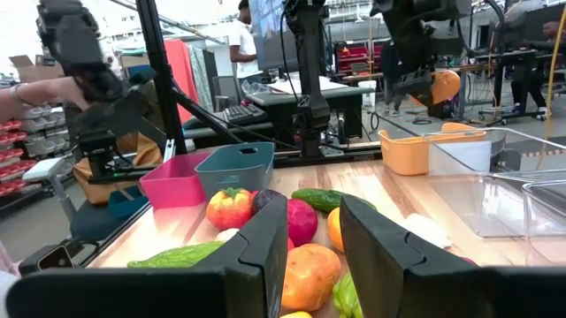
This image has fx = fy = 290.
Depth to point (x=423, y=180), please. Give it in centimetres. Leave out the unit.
59.6

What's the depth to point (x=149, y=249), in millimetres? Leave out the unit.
456

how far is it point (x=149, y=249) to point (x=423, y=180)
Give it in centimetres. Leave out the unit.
53.2

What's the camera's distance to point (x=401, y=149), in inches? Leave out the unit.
23.9

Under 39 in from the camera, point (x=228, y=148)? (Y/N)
Y.

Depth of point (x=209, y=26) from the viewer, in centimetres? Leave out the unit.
444.4

